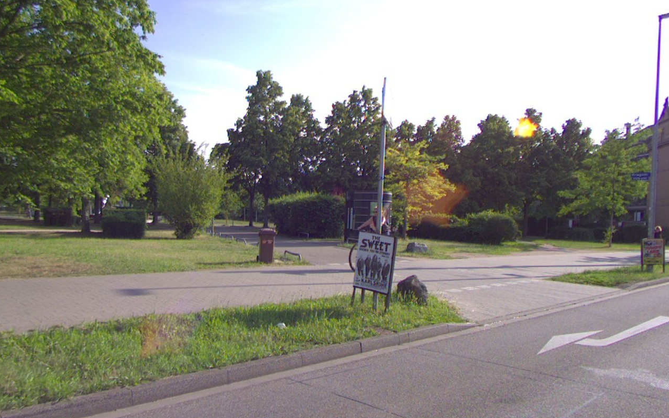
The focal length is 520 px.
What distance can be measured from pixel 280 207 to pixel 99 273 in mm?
25480

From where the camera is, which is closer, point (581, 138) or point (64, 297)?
point (64, 297)

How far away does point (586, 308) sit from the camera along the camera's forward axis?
1063 centimetres

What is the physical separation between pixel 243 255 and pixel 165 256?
8.00 ft

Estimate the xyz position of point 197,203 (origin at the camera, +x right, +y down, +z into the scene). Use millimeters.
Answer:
(-7174, -273, 26786)

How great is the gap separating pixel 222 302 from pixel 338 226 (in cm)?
2467

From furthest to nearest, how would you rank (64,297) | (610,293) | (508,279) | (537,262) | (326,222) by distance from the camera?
1. (326,222)
2. (537,262)
3. (508,279)
4. (610,293)
5. (64,297)

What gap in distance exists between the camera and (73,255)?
44.2 feet

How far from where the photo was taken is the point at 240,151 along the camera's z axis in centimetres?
4406

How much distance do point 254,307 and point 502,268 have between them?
37.3 ft

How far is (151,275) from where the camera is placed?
10.0m

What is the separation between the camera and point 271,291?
921 centimetres

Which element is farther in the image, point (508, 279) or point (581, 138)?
point (581, 138)

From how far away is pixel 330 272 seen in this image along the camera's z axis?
41.9 ft

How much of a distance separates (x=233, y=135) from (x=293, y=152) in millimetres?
5852

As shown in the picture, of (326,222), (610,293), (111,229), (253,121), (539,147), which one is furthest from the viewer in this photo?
(539,147)

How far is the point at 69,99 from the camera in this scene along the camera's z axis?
9680 millimetres

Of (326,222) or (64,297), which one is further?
(326,222)

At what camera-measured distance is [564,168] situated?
55936 mm

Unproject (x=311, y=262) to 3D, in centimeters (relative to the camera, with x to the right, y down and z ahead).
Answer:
(-68, 146, 1484)

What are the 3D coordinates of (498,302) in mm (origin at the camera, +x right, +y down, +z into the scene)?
(3101, 1731, 10510)

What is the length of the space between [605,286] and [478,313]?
6659 mm

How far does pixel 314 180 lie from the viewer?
58393 millimetres
